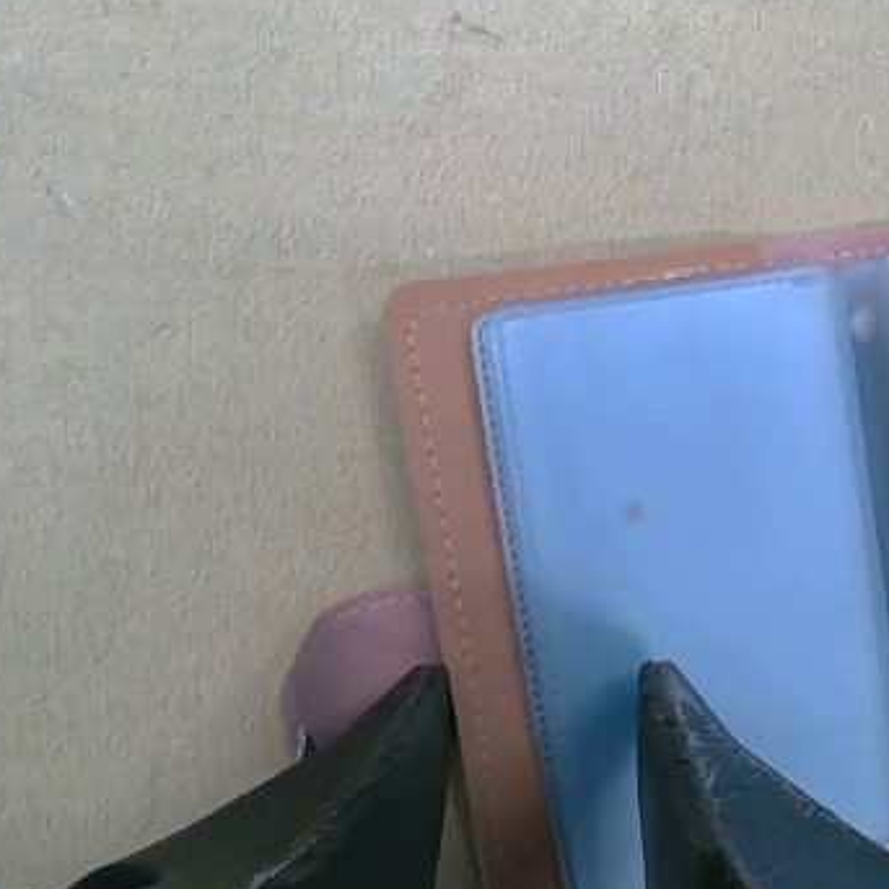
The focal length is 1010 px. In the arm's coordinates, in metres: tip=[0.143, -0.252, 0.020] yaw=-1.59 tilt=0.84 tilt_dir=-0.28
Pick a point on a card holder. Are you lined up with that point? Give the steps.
Card holder: pixel (887, 493)
Going straight down, the gripper lands at: (542, 686)
Error right in the picture: about 0.055 m
Error up in the picture: about 0.028 m
Picture right, in the arm's axes = (cos(yaw), sin(yaw)) = (cos(-1.59), sin(-1.59)) = (-0.019, -1.000)
Picture up, in the arm's axes = (-sin(yaw), cos(yaw)) = (1.000, -0.019)
Move = error right * picture right + error up * picture up = 0.055 * (-0.019, -1.000) + 0.028 * (1.000, -0.019) = (0.027, -0.056) m
Goal = tip + move = (0.143, -0.252) + (0.027, -0.056) = (0.170, -0.308) m
Length of the move = sqrt(0.027^2 + (-0.056)^2) = 0.062 m
Lined up (within 0.02 m)? 0.062 >= 0.02, so no
